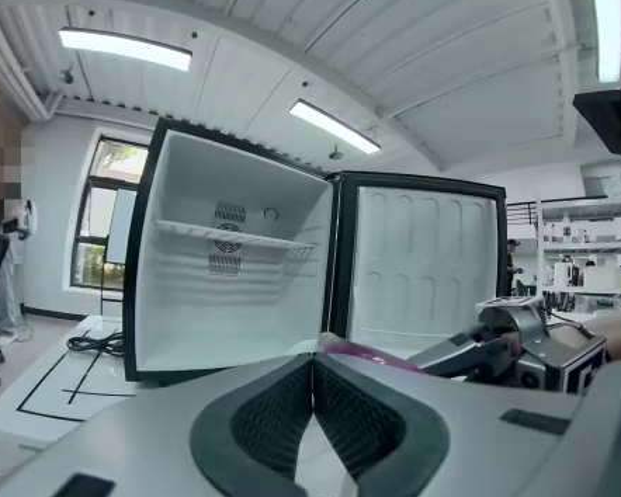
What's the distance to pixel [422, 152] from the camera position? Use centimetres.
about 269.7 cm
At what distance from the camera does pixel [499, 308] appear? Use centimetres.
about 17.9 cm
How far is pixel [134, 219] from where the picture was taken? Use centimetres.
about 28.6 cm
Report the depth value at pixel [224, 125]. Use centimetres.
about 274.4 cm
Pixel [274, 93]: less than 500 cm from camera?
yes
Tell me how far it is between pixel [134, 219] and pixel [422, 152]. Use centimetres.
about 333.8 cm
